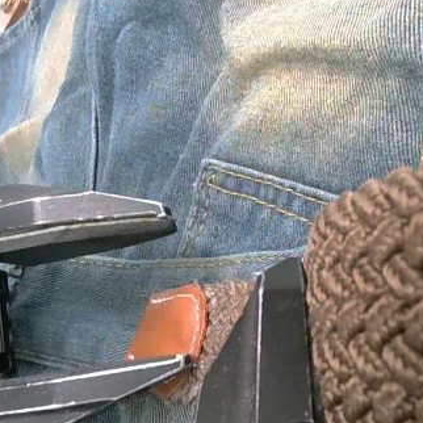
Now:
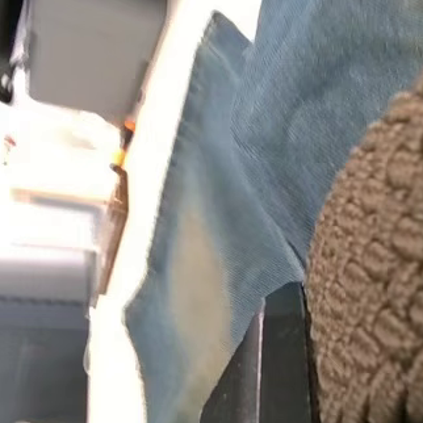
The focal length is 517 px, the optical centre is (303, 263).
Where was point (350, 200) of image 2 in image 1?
moved
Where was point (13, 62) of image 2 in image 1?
out of view
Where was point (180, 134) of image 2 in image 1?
out of view
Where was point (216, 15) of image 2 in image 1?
out of view
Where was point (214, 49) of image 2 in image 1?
out of view
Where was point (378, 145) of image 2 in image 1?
moved
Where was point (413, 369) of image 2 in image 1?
moved
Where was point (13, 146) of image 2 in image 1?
out of view
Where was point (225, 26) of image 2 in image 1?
out of view
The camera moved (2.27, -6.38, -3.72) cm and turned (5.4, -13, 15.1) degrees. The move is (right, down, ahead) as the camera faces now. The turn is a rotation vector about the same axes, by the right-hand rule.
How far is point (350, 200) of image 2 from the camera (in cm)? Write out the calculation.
Same point in image 1: it moved, so can't triangulate
Depth by eye ≈ 6.7 cm
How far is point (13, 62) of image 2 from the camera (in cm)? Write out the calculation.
Same point in image 1: out of view, so can't triangulate
Depth by eye ≈ 61.7 cm
